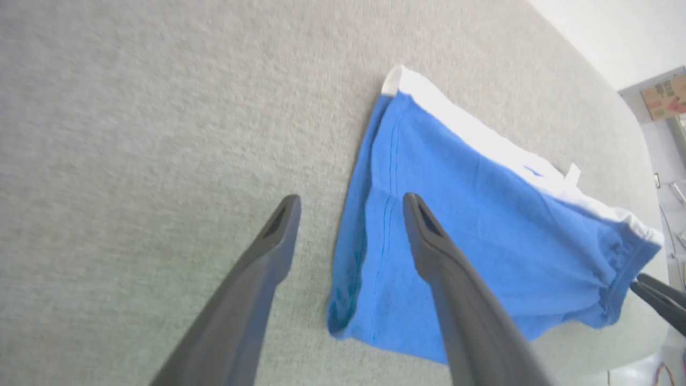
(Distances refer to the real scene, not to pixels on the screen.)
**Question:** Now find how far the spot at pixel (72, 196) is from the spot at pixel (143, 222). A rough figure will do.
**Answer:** 28 mm.

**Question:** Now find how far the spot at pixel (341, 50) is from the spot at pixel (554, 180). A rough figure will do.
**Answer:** 215 mm.

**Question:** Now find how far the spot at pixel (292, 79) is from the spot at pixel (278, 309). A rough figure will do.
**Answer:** 124 mm.

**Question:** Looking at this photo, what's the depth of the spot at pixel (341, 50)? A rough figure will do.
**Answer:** 162 mm.

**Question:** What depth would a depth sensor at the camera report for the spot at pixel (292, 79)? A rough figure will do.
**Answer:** 146 mm.

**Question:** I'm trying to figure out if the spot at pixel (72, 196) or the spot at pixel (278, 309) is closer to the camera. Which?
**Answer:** The spot at pixel (72, 196).

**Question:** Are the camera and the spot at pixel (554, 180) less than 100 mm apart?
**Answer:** No.

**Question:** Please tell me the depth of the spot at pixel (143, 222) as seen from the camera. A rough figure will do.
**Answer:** 112 mm.

